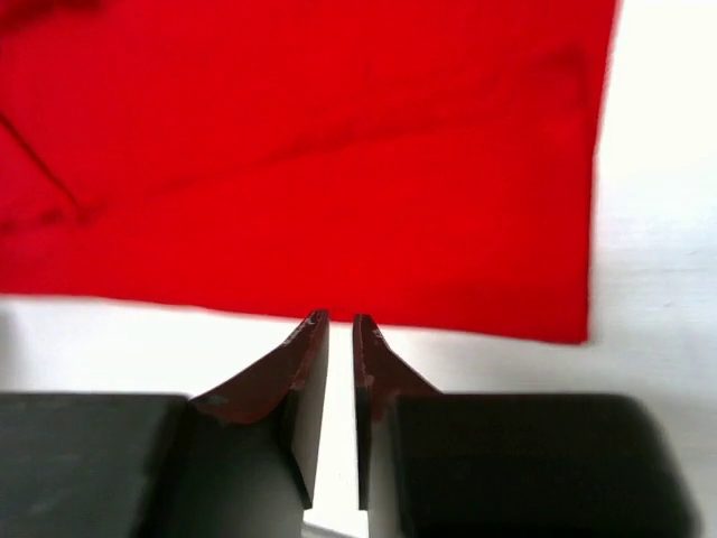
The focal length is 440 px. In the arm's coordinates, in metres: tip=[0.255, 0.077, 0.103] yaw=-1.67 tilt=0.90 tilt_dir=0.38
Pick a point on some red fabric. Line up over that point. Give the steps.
Red fabric: pixel (285, 157)
Where the gripper would land: (433, 291)
Offset right in the picture ≈ -0.095 m
Offset up in the picture ≈ 0.073 m
Picture right, in the arm's axes = (cos(yaw), sin(yaw)) = (cos(-1.67), sin(-1.67)) = (-0.099, -0.995)
Picture up, in the arm's axes = (-sin(yaw), cos(yaw)) = (0.995, -0.099)
Move = offset right × picture right + offset up × picture up = -0.095 × (-0.099, -0.995) + 0.073 × (0.995, -0.099) = (0.082, 0.087) m
Goal = tip + move = (0.255, 0.077) + (0.082, 0.087) = (0.337, 0.164) m
Distance to move = √(0.082² + 0.087²) = 0.120 m
Already lined up (within 0.02 m)? 0.120 ≥ 0.02, so no
